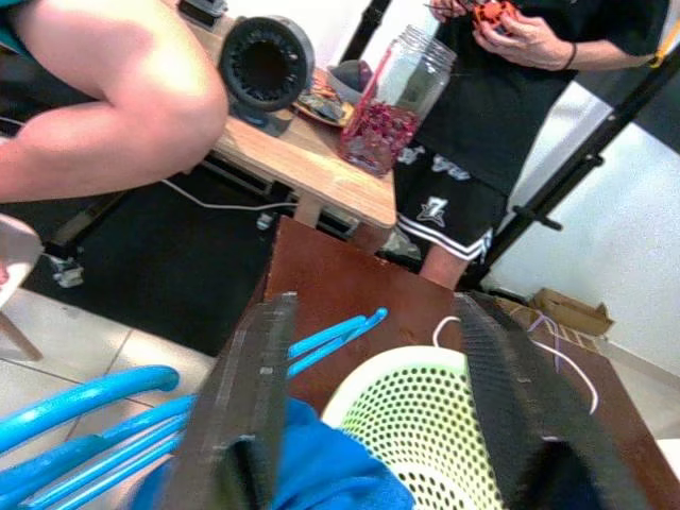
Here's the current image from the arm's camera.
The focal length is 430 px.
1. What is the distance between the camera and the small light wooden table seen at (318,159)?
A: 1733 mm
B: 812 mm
B
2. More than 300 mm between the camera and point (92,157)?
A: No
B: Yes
B
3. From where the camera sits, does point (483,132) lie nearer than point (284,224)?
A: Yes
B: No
B
